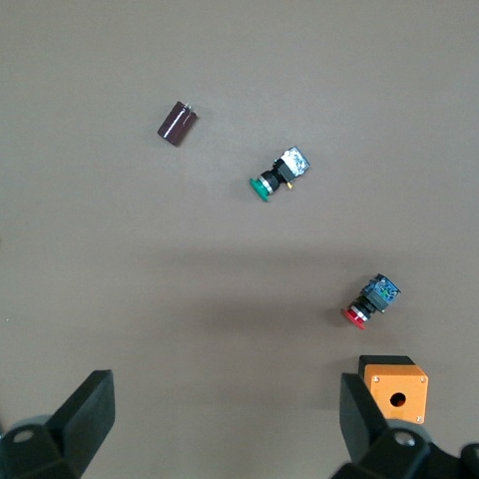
| lateral correction for the dark cylinder @ (177, 124) | 88mm to the left. |
| alignment offset from the tool axis to the green-capped button @ (279, 176) | 46mm to the right, then 104mm up. |
| the red-capped button @ (370, 300) depth from viewpoint | 534mm. |
| approach-axis distance from the fingertips to the green-capped button @ (279, 176) | 363mm. |
